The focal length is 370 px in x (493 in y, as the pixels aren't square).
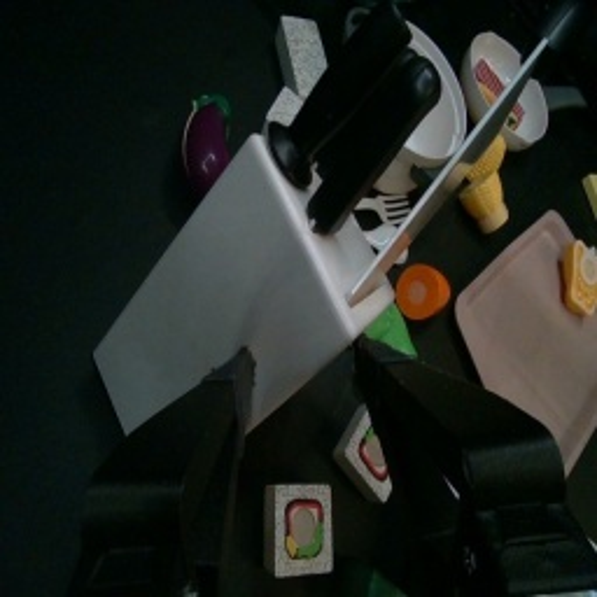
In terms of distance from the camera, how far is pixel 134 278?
238mm

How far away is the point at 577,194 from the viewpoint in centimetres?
43.2

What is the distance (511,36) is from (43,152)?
21.42 inches

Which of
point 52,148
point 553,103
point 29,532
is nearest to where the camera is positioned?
point 29,532

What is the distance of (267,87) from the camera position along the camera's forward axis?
32.0 centimetres

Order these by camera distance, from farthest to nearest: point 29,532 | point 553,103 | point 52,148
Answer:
1. point 553,103
2. point 52,148
3. point 29,532

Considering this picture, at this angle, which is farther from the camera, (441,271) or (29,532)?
(441,271)

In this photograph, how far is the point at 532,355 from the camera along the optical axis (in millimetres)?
334

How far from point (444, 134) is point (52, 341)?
31.5 centimetres

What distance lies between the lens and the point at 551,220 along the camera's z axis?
38.5 cm

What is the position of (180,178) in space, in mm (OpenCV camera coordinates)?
(-87, -67, 268)

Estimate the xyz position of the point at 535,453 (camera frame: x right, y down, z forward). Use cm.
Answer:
(4.7, 2.3, 7.2)

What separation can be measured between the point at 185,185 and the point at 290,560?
0.657 feet

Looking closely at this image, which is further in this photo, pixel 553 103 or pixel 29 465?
pixel 553 103

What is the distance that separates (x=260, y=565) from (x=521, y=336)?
0.897 feet

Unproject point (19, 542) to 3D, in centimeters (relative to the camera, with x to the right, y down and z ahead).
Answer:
(-14.3, 9.3, 18.6)

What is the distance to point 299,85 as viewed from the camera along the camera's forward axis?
0.31 m

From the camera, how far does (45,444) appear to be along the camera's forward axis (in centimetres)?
19.9

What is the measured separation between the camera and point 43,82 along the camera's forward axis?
250 mm

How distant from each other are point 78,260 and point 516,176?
0.42 metres

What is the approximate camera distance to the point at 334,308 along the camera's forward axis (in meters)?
0.13

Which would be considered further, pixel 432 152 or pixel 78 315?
pixel 432 152

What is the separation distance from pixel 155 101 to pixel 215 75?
5.5 cm
